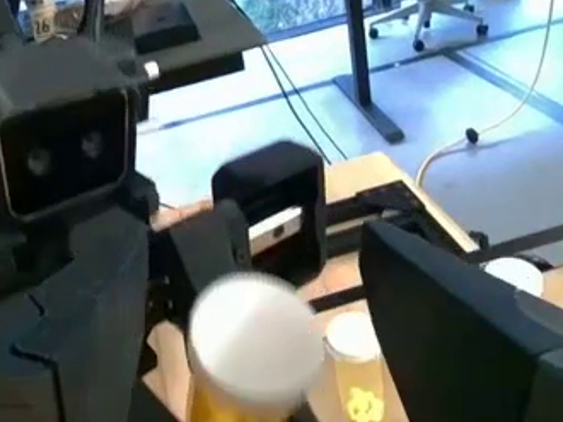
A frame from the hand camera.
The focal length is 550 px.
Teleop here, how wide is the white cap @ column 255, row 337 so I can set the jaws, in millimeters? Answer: about 26 millimeters
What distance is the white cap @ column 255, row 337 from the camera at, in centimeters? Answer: about 10.2 centimeters
